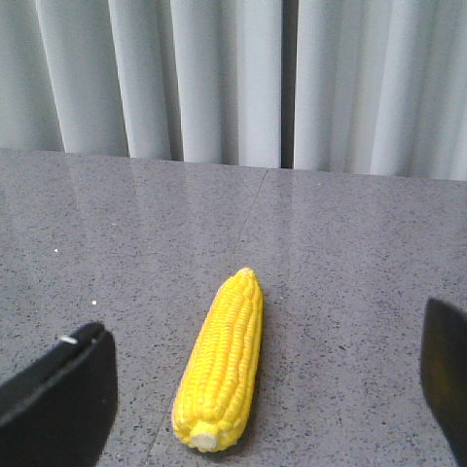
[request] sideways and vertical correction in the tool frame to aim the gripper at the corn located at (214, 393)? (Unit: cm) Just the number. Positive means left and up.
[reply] 3.4, -13.7
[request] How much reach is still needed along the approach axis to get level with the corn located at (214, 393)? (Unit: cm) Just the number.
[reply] 14.9
